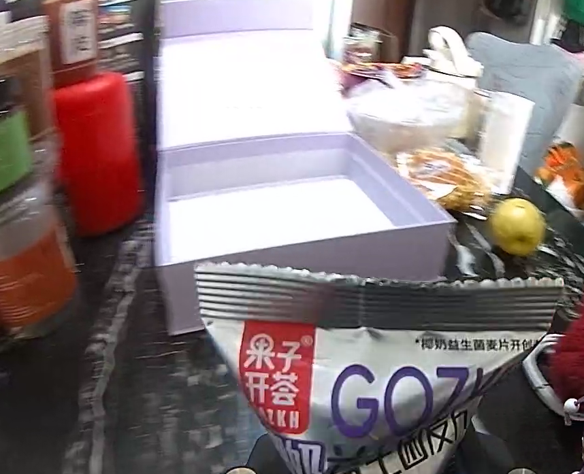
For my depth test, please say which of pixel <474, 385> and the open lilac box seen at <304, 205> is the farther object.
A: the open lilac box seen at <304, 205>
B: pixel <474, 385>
A: the open lilac box seen at <304, 205>
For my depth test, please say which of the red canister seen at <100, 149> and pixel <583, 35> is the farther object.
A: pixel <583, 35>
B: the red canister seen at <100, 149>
A: pixel <583, 35>
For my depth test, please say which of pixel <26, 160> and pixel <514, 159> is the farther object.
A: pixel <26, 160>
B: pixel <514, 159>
B: pixel <514, 159>
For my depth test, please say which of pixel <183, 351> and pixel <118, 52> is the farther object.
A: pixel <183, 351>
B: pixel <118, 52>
B: pixel <118, 52>
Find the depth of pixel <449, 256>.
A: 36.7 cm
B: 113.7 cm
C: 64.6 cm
A: 36.7 cm
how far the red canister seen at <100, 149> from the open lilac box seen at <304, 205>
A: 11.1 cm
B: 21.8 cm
B: 21.8 cm
